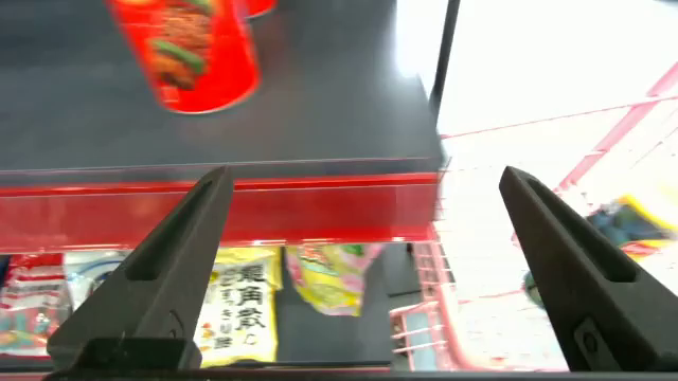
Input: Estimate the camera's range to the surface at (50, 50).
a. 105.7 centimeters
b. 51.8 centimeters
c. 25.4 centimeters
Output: c. 25.4 centimeters
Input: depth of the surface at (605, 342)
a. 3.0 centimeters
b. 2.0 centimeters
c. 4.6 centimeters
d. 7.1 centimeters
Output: d. 7.1 centimeters
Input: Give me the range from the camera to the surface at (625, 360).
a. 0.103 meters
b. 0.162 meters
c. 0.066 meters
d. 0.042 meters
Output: c. 0.066 meters
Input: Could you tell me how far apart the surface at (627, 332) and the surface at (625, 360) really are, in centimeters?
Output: 0.6 centimeters
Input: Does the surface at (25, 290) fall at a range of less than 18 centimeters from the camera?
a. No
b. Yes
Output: a. No
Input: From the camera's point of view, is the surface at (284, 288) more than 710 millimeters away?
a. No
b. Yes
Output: a. No
